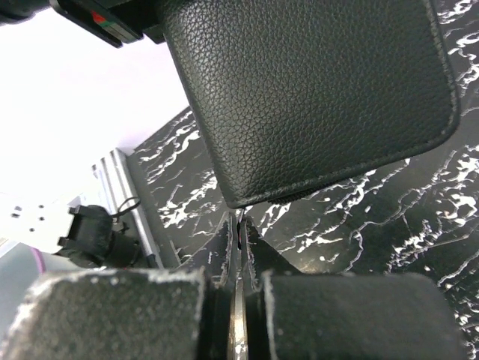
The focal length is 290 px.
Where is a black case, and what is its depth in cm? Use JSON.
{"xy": [311, 93], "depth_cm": 11.1}
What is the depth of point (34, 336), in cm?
3.0
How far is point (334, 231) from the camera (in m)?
0.42
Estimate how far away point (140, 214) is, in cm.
59.2
